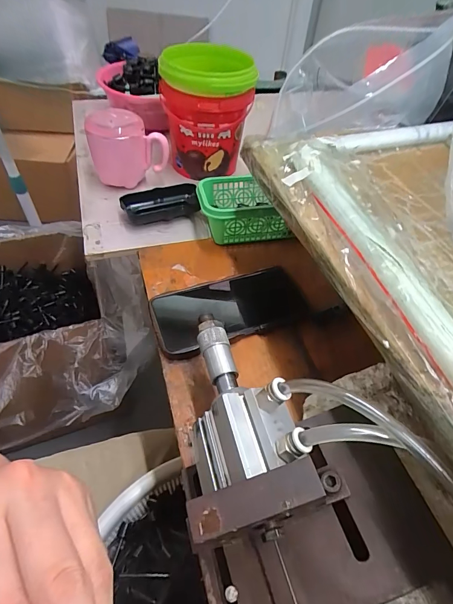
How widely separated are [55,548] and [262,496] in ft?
0.31

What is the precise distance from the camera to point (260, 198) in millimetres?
489

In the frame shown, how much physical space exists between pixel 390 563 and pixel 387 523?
6.2 cm

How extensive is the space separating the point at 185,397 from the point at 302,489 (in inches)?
6.38

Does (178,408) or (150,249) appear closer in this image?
(178,408)

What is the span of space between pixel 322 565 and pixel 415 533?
0.09m

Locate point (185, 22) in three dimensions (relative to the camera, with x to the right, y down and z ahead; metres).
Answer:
(-0.158, -1.070, 1.314)

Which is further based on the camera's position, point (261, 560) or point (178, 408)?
point (178, 408)

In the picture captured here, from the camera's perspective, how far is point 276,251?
1.488 feet

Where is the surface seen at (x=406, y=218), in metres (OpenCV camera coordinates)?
(0.146, -0.067, 0.278)

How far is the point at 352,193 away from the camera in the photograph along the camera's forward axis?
285 mm

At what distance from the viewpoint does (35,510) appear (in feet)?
0.44

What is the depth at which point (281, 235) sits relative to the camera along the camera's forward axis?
0.46m

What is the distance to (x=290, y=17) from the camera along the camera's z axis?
137.1 centimetres

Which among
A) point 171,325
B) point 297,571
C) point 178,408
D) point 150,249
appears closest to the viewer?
point 297,571

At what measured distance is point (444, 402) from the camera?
0.569ft

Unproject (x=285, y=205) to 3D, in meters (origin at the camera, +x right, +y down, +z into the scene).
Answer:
(0.052, -0.084, 0.298)

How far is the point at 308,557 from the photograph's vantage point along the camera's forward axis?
0.21m

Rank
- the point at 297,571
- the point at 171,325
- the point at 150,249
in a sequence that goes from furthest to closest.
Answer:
1. the point at 171,325
2. the point at 150,249
3. the point at 297,571

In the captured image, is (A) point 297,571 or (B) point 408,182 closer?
(A) point 297,571

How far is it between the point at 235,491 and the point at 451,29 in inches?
20.72

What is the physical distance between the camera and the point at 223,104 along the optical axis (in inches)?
17.88

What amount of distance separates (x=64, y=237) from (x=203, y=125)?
1.716 ft
